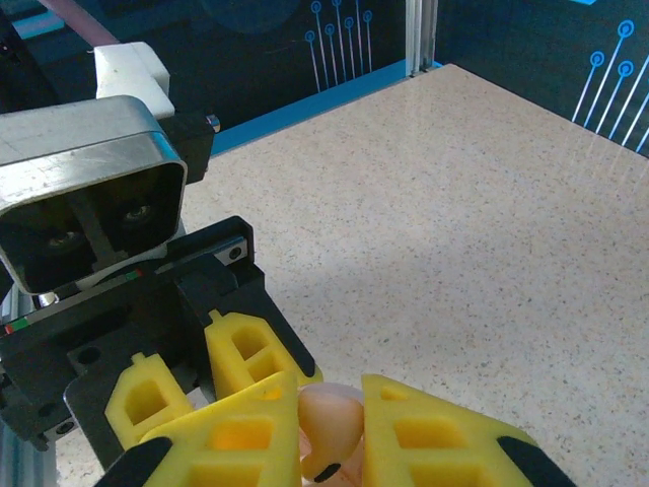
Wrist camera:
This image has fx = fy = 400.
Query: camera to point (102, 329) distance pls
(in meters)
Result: 0.127 meters.
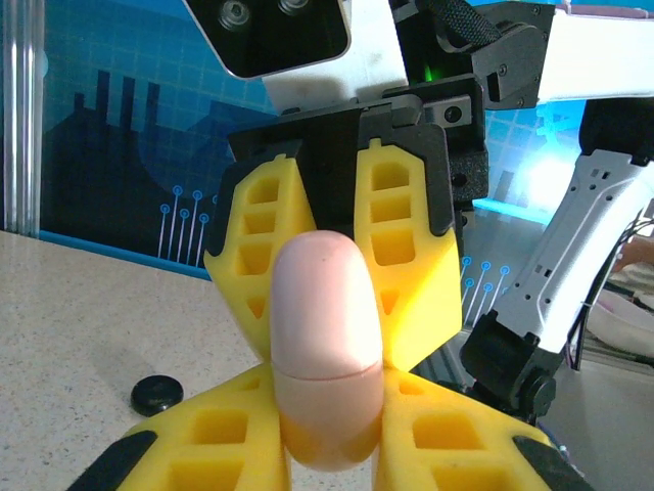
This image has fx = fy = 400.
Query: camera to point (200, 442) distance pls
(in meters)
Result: 0.067 meters.
